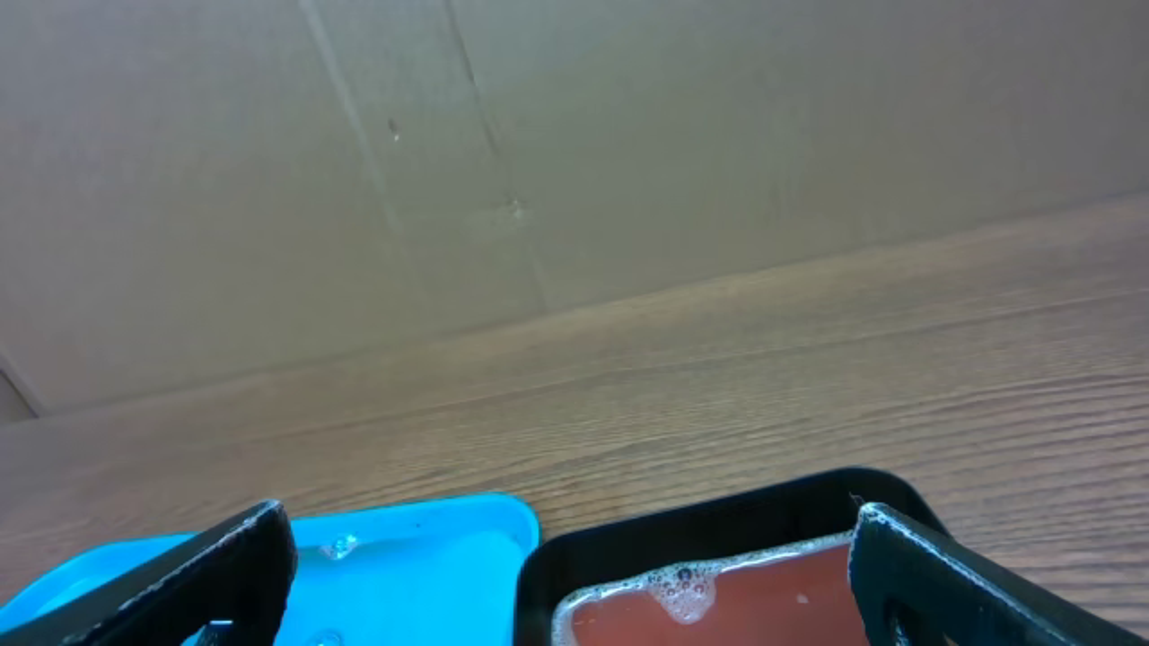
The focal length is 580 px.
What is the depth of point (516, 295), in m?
0.666
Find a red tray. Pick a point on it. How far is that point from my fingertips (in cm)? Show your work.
Where the fingertips would meet: at (567, 534), depth ≈ 9.5 cm
Red tray: at (566, 575), depth ≈ 29.3 cm
Forward = object depth − fingertip depth = 29.3 − 9.5 = 19.8 cm
Right of the fingertips ≈ -0.1 cm
Down from the fingertips ≈ 9.3 cm
Straight-line distance = √(forward² + right² + down²) = √(19.8² + (-0.1)² + 9.3²) = 21.9 cm
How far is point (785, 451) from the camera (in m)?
0.361
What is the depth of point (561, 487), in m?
0.392
